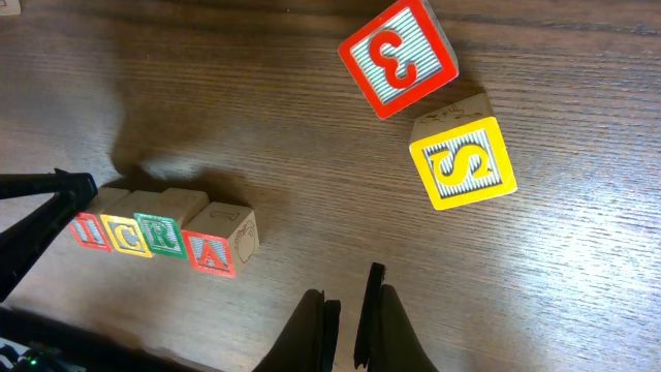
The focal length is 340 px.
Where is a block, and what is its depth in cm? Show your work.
Position in the image: (458, 149)
Endpoints: (419, 170), (503, 140)
Apparent size = sqrt((503 - 419)^2 + (170 - 140)^2) = 89 px
Real size ≈ 3.0 cm
Depth = focal length * real size / apparent size = 340 * 3.0 / 89 = 11.5 cm
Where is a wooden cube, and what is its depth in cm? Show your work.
Position in the image: (221, 239)
Endpoints: (182, 233), (258, 245)
Apparent size = sqrt((258 - 182)^2 + (245 - 233)^2) = 77 px
Real size ≈ 4.5 cm
Depth = focal length * real size / apparent size = 340 * 4.5 / 77 = 19.9 cm
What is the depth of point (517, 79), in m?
0.129
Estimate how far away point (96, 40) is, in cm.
17.8
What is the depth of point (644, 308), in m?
0.159
